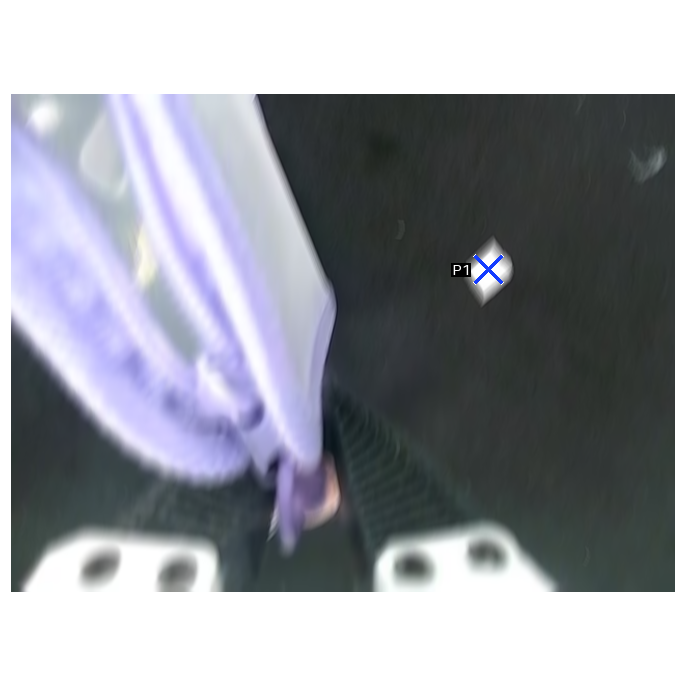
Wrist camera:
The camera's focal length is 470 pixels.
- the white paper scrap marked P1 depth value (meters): 0.278
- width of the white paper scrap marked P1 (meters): 0.025
